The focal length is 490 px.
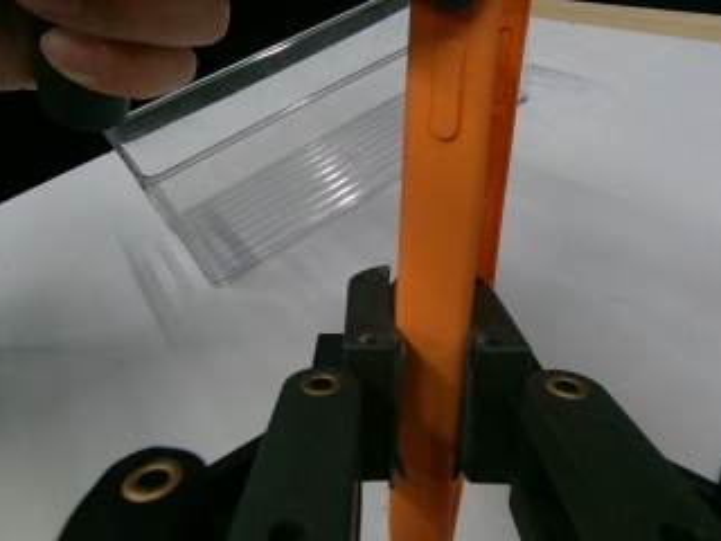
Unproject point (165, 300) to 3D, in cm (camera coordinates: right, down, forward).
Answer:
(-11.0, 1.7, 27.9)

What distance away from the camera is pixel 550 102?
1.080 ft

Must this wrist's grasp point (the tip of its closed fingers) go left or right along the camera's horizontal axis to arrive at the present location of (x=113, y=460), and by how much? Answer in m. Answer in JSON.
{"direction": "left", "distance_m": 0.116}

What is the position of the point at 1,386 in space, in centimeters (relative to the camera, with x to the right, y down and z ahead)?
(-19.3, 6.2, 26.4)

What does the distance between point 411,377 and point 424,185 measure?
3.2 cm

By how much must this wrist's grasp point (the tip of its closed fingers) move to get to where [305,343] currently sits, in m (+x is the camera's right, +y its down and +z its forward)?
(-0.036, 0.028, 0.117)

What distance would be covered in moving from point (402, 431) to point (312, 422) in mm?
28

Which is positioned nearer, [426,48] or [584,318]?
[426,48]

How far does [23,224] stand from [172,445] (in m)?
0.295

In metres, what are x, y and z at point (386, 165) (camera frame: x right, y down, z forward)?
(0.017, -0.068, 0.320)

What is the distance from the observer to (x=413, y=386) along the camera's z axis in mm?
81

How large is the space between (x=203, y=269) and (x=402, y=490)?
22.0 cm

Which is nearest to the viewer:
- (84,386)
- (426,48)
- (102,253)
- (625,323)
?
(426,48)

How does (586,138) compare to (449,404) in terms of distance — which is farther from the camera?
(586,138)

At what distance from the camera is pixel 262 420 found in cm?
20.5

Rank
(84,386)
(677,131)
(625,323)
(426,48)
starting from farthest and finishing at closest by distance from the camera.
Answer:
(677,131) > (84,386) > (625,323) > (426,48)

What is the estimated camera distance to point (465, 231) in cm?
7.2

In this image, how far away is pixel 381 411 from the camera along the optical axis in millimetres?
76

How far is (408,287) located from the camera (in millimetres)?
77

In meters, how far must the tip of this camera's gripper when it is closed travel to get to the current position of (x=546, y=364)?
0.104

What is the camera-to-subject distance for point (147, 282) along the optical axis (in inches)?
11.65

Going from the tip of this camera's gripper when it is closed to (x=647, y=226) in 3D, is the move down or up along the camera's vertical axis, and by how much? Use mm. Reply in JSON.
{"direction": "up", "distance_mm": 27}

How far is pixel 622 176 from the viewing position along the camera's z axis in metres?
0.257

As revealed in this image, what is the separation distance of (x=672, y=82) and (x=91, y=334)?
0.388m

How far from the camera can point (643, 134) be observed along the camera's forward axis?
0.279 metres

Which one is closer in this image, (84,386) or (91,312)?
(84,386)
